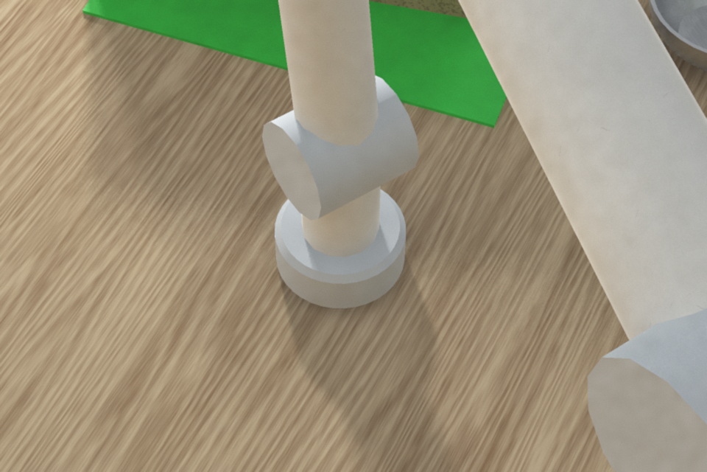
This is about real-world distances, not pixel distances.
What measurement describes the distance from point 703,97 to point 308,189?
0.340 metres

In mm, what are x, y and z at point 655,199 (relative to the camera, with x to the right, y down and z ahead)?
(81, -10, 398)

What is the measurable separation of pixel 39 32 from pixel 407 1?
0.266 metres

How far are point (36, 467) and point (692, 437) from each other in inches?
22.37

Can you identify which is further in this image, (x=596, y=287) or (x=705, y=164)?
(x=596, y=287)

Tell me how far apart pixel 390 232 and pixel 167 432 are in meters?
0.183

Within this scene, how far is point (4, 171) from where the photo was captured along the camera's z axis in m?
0.986

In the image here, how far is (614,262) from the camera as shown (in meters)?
0.404

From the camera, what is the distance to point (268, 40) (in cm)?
105.5

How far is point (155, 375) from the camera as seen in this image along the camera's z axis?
894mm

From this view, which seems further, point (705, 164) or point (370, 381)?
point (370, 381)

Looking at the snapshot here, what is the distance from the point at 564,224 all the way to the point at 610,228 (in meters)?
0.563

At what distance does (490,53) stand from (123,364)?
1.646 feet

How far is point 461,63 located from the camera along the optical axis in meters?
1.043

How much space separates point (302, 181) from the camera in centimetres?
83.6

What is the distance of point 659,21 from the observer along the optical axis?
3.326 ft

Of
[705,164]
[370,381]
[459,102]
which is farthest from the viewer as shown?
[459,102]

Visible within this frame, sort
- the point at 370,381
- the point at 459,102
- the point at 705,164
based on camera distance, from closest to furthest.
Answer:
the point at 705,164, the point at 370,381, the point at 459,102

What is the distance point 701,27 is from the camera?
3.490 feet

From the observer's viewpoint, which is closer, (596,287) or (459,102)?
(596,287)

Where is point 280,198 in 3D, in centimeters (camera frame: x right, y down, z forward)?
(-4.8, -2.4, 97.4)

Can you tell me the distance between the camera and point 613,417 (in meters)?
0.394

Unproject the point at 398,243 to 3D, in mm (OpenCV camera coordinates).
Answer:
(27, 5, 911)
